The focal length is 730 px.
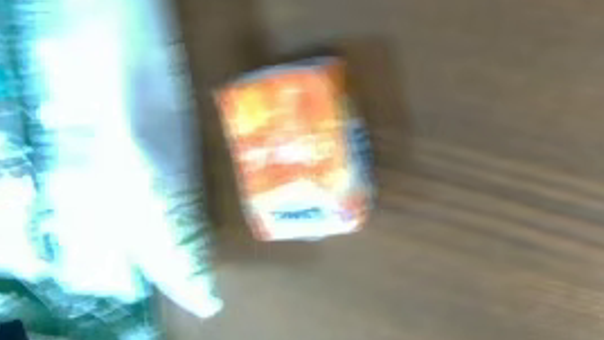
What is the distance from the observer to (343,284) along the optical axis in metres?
0.367

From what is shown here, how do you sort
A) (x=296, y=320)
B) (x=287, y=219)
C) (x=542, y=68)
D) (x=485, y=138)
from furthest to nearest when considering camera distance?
(x=296, y=320) → (x=287, y=219) → (x=485, y=138) → (x=542, y=68)

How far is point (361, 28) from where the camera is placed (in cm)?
31.9

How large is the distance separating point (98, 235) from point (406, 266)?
186 mm

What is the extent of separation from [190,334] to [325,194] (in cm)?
15.5

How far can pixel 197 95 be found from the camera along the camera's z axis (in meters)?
0.379

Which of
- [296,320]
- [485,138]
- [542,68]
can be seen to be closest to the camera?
[542,68]

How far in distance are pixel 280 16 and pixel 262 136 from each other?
5.7 centimetres

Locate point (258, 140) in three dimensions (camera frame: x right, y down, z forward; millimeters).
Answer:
(-19, -14, 335)

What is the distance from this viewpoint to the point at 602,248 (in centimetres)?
29.3

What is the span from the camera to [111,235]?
42.9 cm

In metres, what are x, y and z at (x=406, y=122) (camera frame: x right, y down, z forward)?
(0.047, -0.021, 0.322)

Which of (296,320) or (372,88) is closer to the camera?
(372,88)

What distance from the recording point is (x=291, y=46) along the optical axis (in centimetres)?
34.1

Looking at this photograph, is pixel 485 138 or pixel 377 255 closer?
pixel 485 138

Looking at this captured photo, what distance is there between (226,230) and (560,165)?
0.596 ft

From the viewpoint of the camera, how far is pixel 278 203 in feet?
1.114

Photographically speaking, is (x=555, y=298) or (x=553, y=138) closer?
(x=553, y=138)

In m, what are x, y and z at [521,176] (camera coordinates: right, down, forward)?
(0.093, 0.003, 0.302)

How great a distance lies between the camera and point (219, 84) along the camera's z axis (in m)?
0.369

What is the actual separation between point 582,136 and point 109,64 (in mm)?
211

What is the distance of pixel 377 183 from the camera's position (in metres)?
0.339

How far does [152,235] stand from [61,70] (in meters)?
0.109
